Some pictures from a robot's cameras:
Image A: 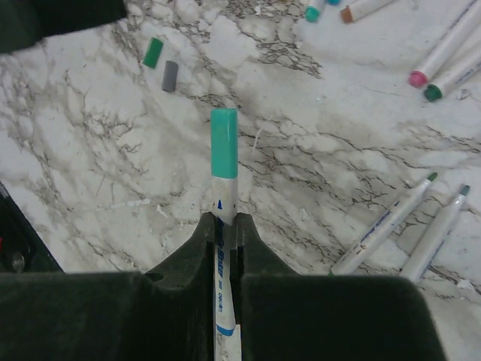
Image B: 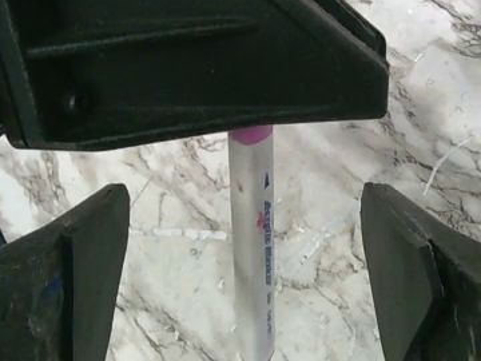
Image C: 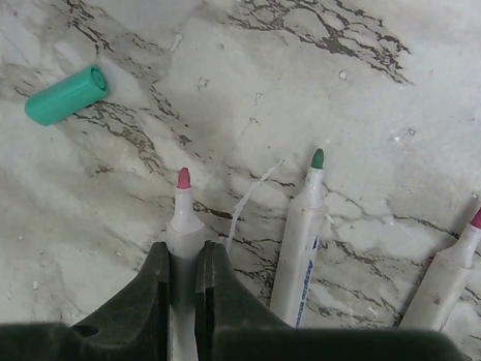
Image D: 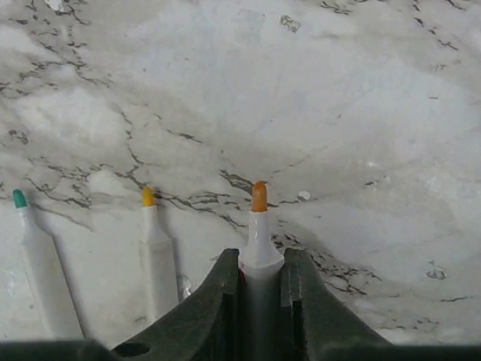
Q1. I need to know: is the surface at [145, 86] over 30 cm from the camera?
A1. no

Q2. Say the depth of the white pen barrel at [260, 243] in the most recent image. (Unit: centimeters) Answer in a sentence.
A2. The white pen barrel at [260, 243] in the most recent image appears at a camera distance of 13.2 cm.

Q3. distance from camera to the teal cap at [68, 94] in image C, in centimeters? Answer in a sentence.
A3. The camera sees the teal cap at [68, 94] in image C at a depth of 14.6 cm.

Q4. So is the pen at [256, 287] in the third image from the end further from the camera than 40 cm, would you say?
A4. no

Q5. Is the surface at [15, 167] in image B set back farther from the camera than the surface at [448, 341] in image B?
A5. yes

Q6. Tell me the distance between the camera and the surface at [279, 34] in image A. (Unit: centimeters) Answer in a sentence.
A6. From the look of it, the surface at [279, 34] in image A is 26.4 cm from the camera.

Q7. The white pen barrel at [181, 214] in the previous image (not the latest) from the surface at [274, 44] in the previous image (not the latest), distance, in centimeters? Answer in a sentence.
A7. The actual distance between the white pen barrel at [181, 214] in the previous image (not the latest) and the surface at [274, 44] in the previous image (not the latest) is close to 6.6 cm.

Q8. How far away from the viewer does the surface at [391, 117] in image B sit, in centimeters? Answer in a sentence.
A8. The distance from the camera to the surface at [391, 117] in image B is 30.8 cm.

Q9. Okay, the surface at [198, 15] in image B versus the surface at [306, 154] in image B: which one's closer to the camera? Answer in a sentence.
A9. Of the surface at [306, 154] in image B and the surface at [198, 15] in image B, the one nearer the lens is the surface at [198, 15] in image B.

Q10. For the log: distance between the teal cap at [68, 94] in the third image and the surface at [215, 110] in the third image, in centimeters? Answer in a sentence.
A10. The surface at [215, 110] in the third image lies at a distance from the teal cap at [68, 94] in the third image of about 5.4 cm.

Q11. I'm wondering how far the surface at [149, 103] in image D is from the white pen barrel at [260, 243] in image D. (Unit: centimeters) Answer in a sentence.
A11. The vector from the white pen barrel at [260, 243] in image D to the surface at [149, 103] in image D has a length of 7.8 cm.

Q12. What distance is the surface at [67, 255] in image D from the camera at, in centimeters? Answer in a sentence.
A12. The z-distance from the camera to the surface at [67, 255] in image D is 19.1 cm.

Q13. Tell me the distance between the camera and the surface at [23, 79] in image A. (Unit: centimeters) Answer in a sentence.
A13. Seen from the camera, the surface at [23, 79] in image A lies at a depth of 43.8 cm.

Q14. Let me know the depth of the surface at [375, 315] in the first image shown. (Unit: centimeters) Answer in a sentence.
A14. From where the picture was taken, the surface at [375, 315] in the first image shown is about 3.1 cm away.

